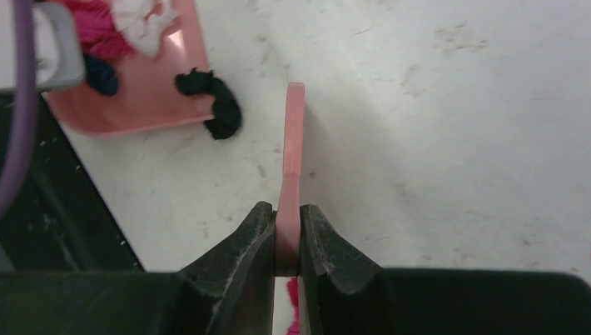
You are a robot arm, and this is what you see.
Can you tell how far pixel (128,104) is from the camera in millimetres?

331 millimeters

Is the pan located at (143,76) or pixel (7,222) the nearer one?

The pan located at (143,76)

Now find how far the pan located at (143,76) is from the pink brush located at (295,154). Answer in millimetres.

212 millimeters

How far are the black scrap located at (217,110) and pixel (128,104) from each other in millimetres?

89 millimeters

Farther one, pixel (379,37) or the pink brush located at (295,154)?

Pixel (379,37)

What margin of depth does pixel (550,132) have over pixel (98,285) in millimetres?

242 millimeters

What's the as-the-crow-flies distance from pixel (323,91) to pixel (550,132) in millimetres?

178 millimeters

